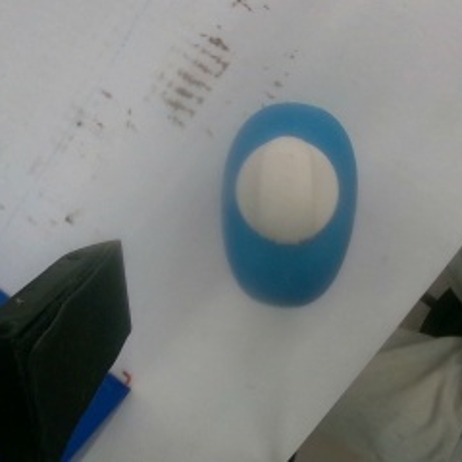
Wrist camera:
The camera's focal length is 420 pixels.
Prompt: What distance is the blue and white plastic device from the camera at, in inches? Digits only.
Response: 5.1

